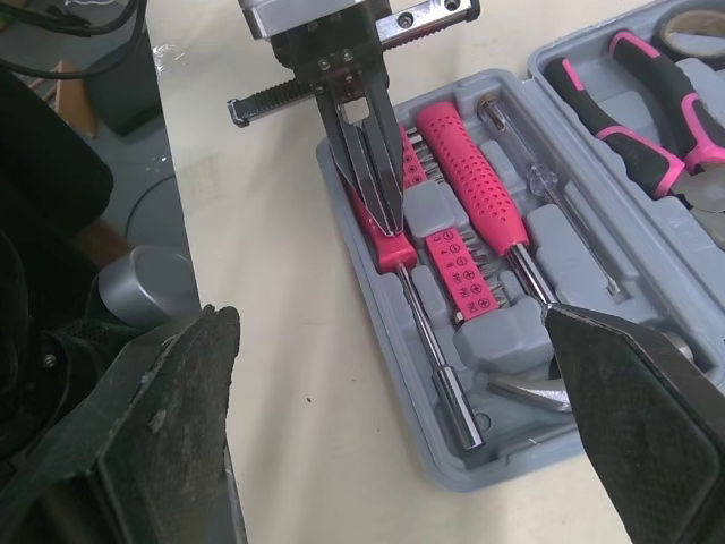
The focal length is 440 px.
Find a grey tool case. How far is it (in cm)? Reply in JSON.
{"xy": [650, 244], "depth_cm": 18.0}
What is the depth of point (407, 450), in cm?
18.1
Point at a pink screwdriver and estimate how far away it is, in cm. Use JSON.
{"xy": [474, 180], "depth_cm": 21.7}
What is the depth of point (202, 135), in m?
0.318
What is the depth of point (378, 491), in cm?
17.7
